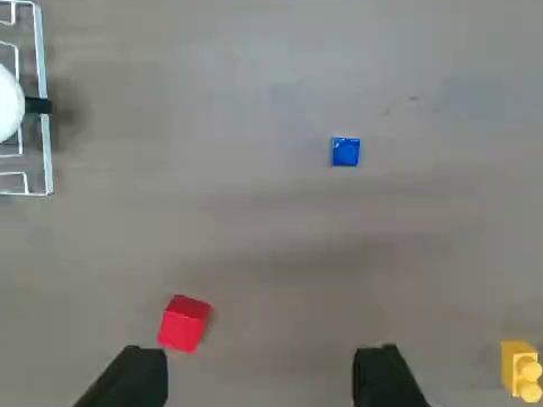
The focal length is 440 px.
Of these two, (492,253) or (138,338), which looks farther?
(138,338)

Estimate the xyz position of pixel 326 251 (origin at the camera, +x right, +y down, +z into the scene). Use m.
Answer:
(0.071, 0.062, 0.559)

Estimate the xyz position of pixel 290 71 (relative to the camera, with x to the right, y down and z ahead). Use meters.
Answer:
(0.023, -0.155, 0.521)

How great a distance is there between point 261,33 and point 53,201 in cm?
33.7

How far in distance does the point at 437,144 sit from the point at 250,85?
236mm

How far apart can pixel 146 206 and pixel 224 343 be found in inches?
8.32

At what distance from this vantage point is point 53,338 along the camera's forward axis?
60.9 cm

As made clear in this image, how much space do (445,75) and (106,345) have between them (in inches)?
22.13

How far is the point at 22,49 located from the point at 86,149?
0.137 metres

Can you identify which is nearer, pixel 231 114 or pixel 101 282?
pixel 231 114

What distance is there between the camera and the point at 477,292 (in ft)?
1.826

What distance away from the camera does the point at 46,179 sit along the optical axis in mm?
565

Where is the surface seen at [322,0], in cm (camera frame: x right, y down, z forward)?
(5.9, -23.3, 50.4)

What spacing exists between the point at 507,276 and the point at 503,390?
169 millimetres

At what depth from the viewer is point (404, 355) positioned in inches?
22.83

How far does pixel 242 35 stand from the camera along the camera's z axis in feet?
1.698

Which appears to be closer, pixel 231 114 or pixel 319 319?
pixel 231 114

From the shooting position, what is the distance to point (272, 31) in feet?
1.687

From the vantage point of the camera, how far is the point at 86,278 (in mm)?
588

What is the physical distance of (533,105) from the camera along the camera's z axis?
0.509 m

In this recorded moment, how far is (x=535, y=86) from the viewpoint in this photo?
505mm
